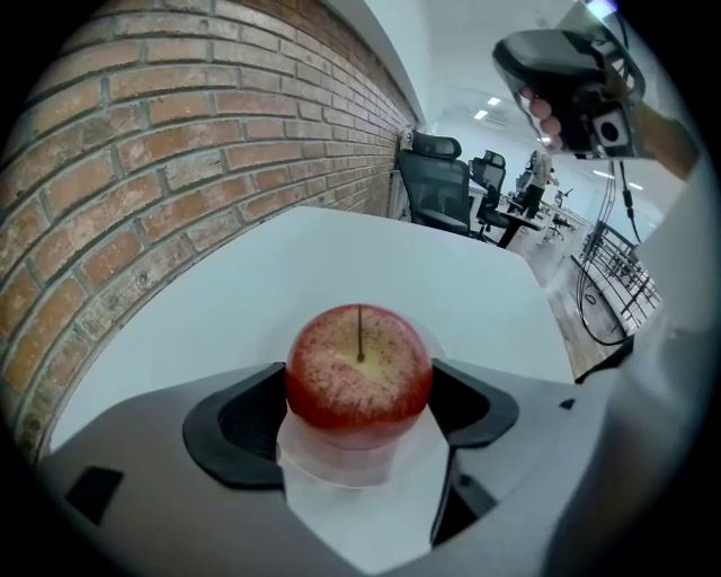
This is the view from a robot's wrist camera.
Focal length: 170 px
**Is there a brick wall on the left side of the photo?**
Yes, a brick wall is visible on the left side.

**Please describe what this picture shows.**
A fisheye view shows a gripper with its jaws around a red apple above a white table, beside a brick wall, with office chairs and a person in the background.

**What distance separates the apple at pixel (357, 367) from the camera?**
74 mm

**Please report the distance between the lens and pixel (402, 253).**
270 mm

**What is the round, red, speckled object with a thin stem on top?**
An apple

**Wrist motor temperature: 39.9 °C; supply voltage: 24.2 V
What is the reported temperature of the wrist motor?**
39.9 °C

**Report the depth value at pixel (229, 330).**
158 mm

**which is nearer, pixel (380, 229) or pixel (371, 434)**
pixel (371, 434)

